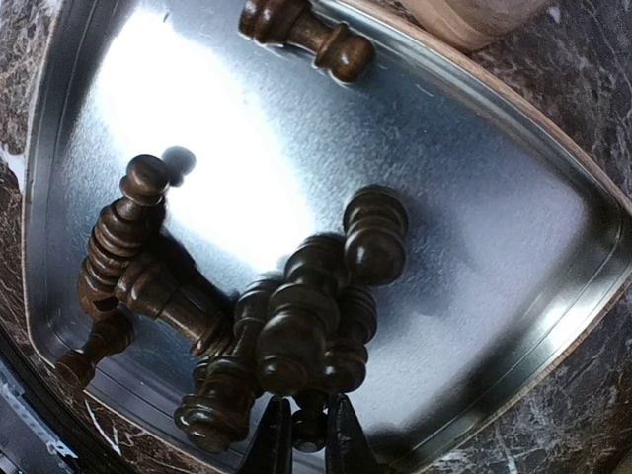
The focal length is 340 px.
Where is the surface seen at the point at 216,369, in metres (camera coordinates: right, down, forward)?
(-0.019, 0.028, 0.065)

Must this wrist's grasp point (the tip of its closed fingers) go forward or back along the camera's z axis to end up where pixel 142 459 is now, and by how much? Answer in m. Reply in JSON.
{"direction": "forward", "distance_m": 0.071}

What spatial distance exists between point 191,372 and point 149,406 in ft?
0.120

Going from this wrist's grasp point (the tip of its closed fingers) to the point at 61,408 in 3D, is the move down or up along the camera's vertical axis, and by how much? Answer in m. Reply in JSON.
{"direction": "down", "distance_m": 0.064}

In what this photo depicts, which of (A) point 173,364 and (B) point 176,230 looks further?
(A) point 173,364

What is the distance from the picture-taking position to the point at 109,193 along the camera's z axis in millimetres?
92

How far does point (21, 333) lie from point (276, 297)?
183mm

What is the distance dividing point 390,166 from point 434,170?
1.0 cm

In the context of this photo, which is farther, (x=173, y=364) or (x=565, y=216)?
(x=173, y=364)

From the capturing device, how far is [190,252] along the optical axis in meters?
0.095

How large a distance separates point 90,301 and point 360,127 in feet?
0.320

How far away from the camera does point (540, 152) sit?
6.7cm

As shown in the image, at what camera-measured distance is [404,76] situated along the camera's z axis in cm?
6.7

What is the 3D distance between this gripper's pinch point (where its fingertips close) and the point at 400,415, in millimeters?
37

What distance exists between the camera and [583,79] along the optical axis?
0.190ft

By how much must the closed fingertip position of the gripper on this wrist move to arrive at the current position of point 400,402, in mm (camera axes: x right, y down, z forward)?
(32, 4, 10)

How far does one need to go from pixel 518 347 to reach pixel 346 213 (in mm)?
69

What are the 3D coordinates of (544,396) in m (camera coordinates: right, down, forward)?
(0.087, 0.058, 0.094)

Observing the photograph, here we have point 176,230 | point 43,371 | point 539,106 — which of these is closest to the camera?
point 539,106

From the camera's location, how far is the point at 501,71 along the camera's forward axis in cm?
6.2

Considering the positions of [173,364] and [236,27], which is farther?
[173,364]

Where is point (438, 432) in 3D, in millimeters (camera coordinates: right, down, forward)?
(49, 72, 105)

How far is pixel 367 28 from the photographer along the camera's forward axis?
0.063 m

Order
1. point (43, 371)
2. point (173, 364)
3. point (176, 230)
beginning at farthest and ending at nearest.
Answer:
1. point (43, 371)
2. point (173, 364)
3. point (176, 230)

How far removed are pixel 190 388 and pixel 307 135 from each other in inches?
4.15

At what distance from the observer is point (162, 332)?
0.360ft

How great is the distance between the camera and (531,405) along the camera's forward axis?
0.316 feet
